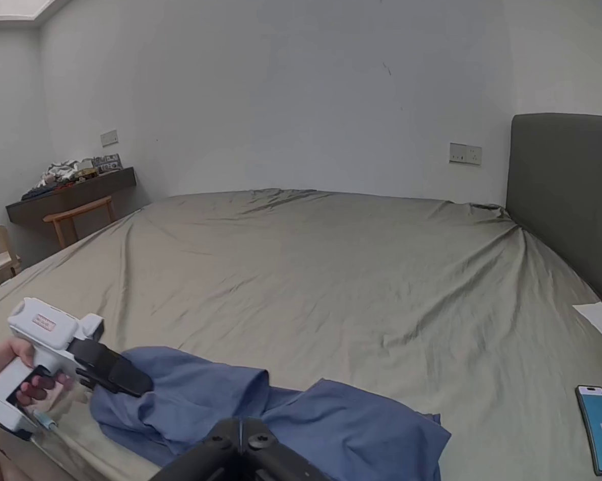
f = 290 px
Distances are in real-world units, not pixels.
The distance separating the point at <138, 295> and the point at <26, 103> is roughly 95.2 inches.
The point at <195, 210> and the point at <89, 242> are 20.2 inches apart.
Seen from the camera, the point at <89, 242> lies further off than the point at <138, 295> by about 16.6 inches.
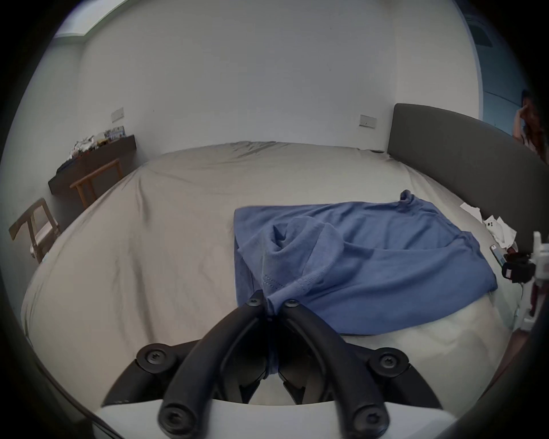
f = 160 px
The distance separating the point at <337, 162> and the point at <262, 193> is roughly 20.0 inches.
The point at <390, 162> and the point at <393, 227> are 35.7 inches apart.
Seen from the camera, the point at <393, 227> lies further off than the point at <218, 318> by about 5.7 inches.
